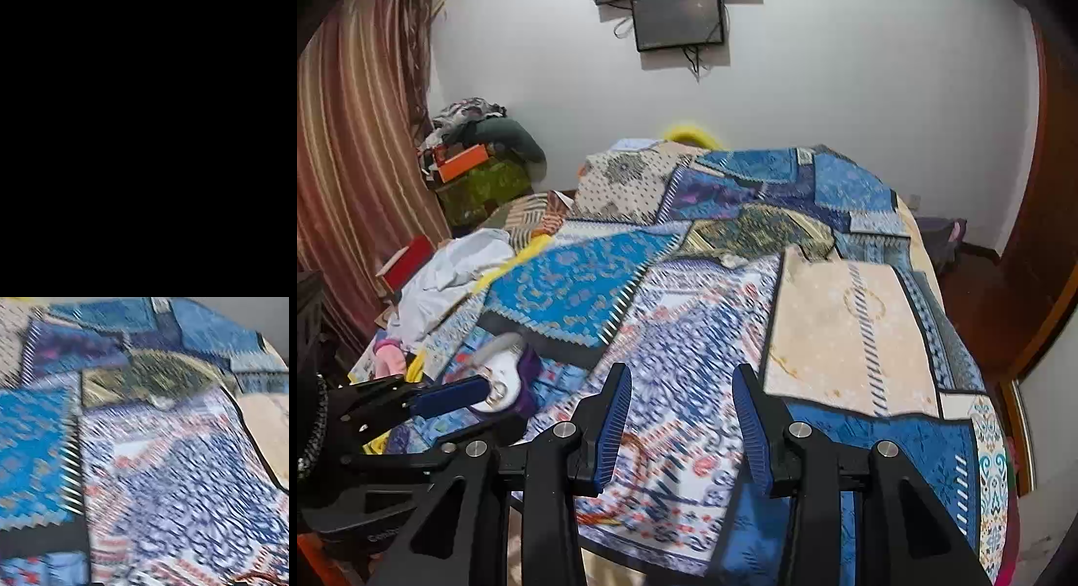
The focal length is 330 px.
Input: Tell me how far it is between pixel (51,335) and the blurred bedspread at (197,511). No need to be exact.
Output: 53 cm
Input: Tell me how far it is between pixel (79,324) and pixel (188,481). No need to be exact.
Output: 57 cm
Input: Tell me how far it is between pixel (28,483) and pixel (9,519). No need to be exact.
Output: 4 cm
